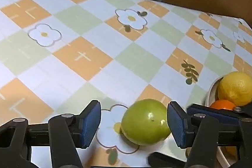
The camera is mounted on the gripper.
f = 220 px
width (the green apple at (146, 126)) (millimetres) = 45
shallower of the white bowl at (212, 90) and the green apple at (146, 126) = green apple
